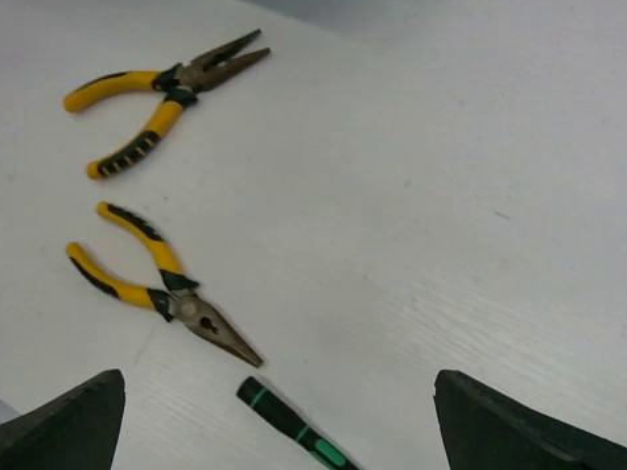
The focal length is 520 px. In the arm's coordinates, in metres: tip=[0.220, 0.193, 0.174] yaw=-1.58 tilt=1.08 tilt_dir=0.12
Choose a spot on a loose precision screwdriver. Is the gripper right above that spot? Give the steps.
Loose precision screwdriver: at (310, 444)
Going straight down, the gripper lands at: (348, 405)
Error right in the picture ≈ -0.023 m
Error up in the picture ≈ -0.023 m
Picture right, in the arm's axes = (cos(yaw), sin(yaw)) = (cos(-1.58), sin(-1.58)) = (-0.009, -1.000)
Picture up, in the arm's axes = (-sin(yaw), cos(yaw)) = (1.000, -0.009)
Move = error right × picture right + error up × picture up = -0.023 × (-0.009, -1.000) + (-0.023) × (1.000, -0.009) = (-0.023, 0.023) m
Goal = tip + move = (0.220, 0.193) + (-0.023, 0.023) = (0.197, 0.216) m
Distance to move = √((-0.023)² + 0.023²) = 0.033 m
Lined up (within 0.02 m)? 0.033 ≥ 0.02, so no
